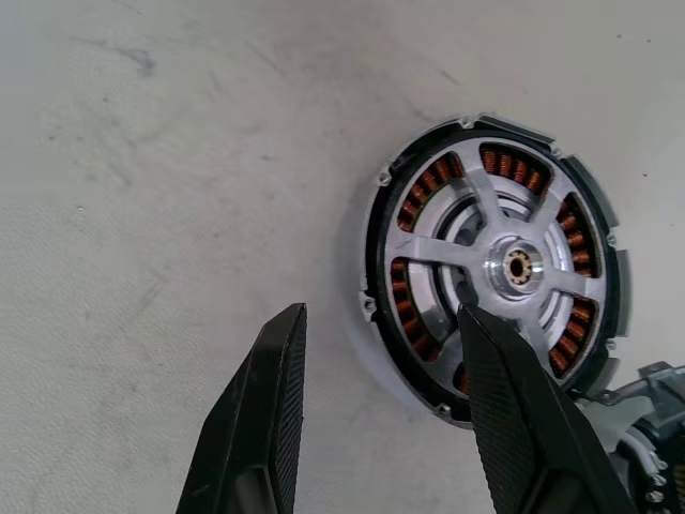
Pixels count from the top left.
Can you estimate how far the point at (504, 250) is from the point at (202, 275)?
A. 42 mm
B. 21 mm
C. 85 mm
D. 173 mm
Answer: C
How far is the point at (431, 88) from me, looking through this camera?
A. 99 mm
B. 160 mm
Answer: B
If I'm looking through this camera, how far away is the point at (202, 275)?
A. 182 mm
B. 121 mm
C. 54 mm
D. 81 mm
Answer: B
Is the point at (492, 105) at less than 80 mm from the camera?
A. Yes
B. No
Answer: B
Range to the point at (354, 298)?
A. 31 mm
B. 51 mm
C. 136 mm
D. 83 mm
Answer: C
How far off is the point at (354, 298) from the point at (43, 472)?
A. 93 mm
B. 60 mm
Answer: A
